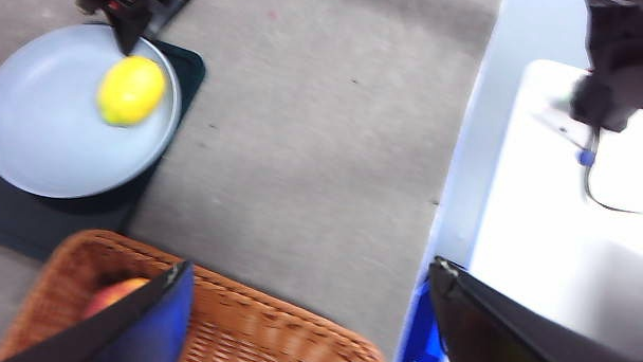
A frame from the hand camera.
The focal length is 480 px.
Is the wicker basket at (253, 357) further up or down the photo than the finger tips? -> down
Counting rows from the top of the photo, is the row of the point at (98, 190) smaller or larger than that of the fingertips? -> smaller
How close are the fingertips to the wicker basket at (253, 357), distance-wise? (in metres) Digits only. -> 0.043
